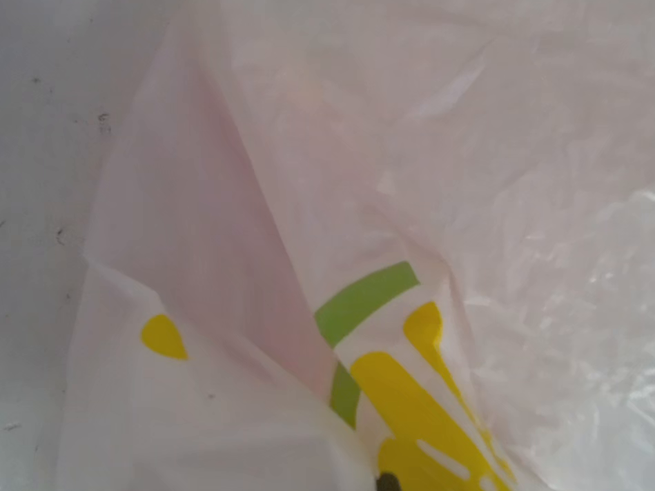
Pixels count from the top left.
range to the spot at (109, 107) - 13.9 centimetres
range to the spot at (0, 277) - 12.7 centimetres
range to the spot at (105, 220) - 13.4 centimetres
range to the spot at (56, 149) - 13.2 centimetres
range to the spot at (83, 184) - 13.6 centimetres
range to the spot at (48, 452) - 13.4 centimetres
